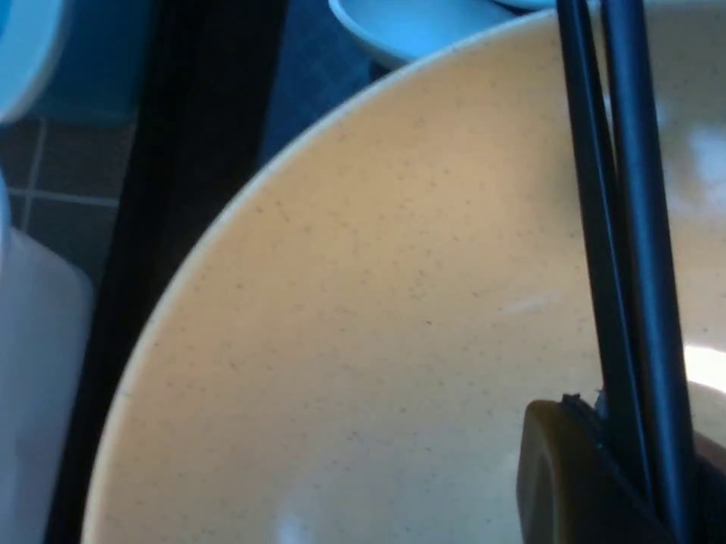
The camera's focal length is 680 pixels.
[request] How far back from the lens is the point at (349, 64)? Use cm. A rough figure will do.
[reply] It's about 23 centimeters away.
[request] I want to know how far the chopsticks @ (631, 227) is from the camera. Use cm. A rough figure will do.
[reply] 9 centimeters from the camera.
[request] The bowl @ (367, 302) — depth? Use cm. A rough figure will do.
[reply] I'd say 17 centimeters.
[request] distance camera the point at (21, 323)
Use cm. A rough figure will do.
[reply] About 19 centimeters from the camera.
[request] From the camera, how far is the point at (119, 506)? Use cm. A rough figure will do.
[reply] 14 centimeters, roughly.
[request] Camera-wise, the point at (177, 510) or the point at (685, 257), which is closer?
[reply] the point at (177, 510)
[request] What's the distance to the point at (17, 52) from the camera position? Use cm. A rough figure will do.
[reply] I'd estimate 15 centimeters.
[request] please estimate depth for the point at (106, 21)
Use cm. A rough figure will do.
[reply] Approximately 21 centimeters.
